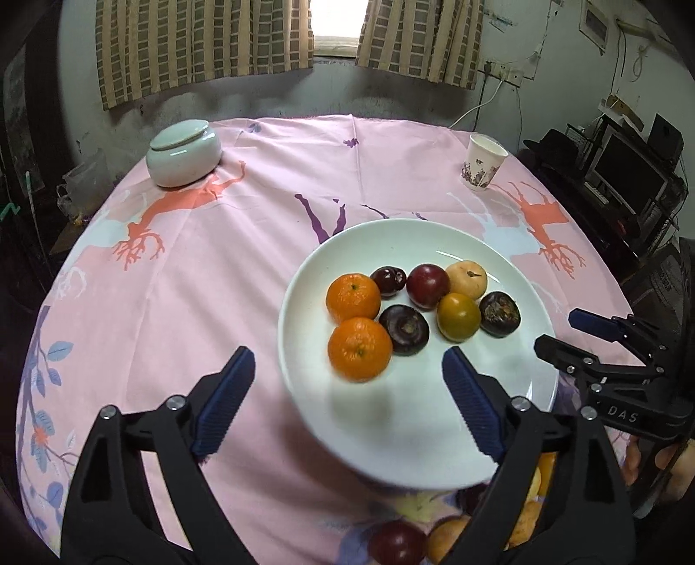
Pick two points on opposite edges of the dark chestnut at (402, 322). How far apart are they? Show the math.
Physical size ≈ 4.3 cm
Edges: (394, 305), (417, 352)
Apparent size = √((417 - 394)² + (352 - 305)²) = 52 px
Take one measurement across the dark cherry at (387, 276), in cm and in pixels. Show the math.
Physical size ≈ 2.6 cm
Edges: (382, 267), (397, 292)
Apparent size = √((397 - 382)² + (292 - 267)²) = 29 px
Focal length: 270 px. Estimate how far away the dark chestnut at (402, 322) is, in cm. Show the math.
Distance = focal length · physical size / apparent size = 270 · 4.3 / 52 = 22.3 cm
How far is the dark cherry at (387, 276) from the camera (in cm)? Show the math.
Distance = focal length · physical size / apparent size = 270 · 2.6 / 29 = 24.2 cm
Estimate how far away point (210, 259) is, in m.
0.265
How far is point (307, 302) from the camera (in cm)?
21.9
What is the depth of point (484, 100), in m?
0.878
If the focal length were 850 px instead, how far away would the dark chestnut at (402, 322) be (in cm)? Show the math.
Distance = focal length · physical size / apparent size = 850 · 4.3 / 52 = 70.3 cm
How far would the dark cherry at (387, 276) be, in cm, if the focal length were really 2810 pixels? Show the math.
Distance = focal length · physical size / apparent size = 2810 · 2.6 / 29 = 251.9 cm
